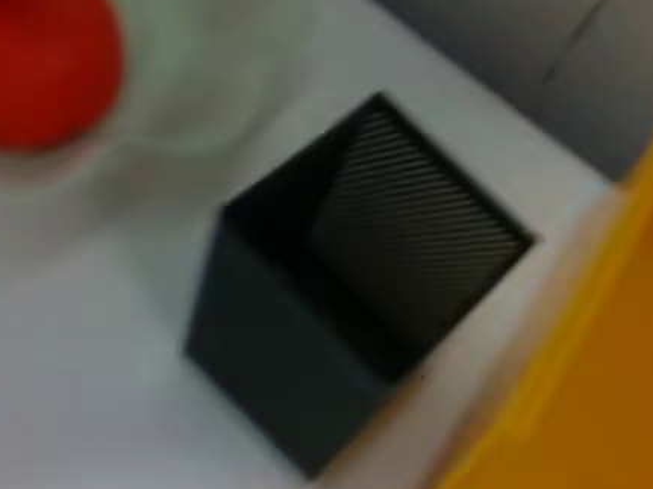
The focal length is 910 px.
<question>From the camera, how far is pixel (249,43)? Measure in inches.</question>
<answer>15.1 inches</answer>
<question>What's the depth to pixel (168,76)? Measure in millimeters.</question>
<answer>404 millimeters</answer>
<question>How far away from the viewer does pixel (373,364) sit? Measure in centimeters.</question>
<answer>36.8 centimeters</answer>
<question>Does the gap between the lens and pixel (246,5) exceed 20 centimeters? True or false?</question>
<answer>True</answer>
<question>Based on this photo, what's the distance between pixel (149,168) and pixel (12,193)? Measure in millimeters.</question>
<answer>76 millimeters</answer>
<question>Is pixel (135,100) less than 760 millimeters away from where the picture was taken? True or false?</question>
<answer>True</answer>
